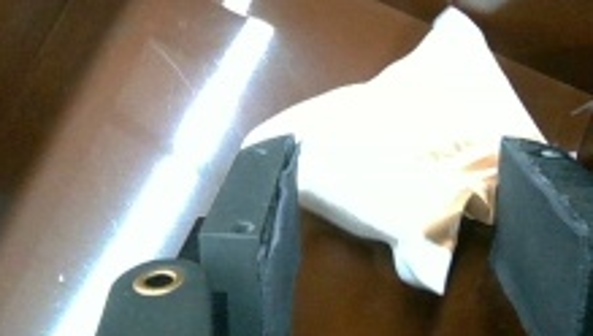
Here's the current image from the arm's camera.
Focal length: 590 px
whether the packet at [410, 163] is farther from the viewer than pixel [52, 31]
Nope
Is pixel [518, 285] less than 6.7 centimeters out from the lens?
Nope
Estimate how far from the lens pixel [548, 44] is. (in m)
0.113 meters
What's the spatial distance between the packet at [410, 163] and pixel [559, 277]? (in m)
0.035 meters
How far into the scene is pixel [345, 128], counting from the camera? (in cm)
10.3 centimeters
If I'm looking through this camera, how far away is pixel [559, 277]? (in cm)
7.1 centimeters
